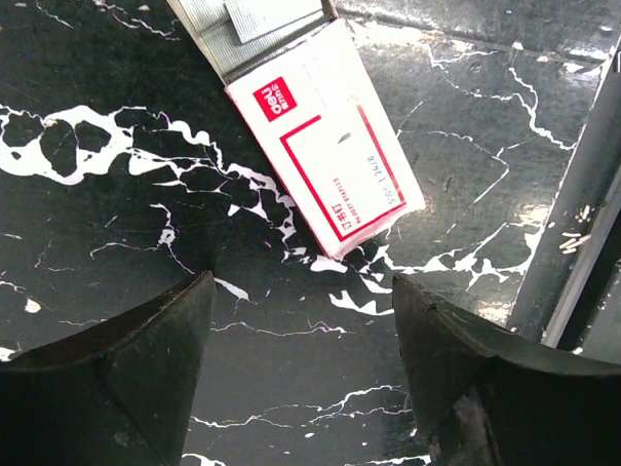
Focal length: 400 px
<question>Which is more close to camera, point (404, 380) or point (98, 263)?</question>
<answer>Should be point (98, 263).</answer>
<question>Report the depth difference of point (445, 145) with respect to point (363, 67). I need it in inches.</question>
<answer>Point (445, 145) is farther by 1.0 inches.</answer>
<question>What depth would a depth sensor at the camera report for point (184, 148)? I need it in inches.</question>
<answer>About 5.2 inches from the camera.</answer>
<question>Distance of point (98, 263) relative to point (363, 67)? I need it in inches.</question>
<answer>Around 4.4 inches.</answer>
